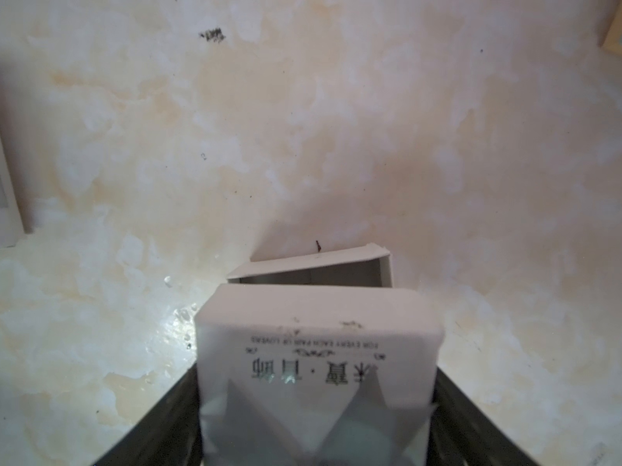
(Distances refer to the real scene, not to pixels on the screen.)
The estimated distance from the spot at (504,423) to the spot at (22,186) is 29.9cm.
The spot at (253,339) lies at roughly 8.0cm from the camera.
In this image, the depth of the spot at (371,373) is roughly 7.8cm.
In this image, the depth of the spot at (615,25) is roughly 12.7cm.
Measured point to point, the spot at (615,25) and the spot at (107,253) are 28.9cm apart.
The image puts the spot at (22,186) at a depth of 14.4cm.
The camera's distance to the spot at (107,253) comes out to 14.7cm.
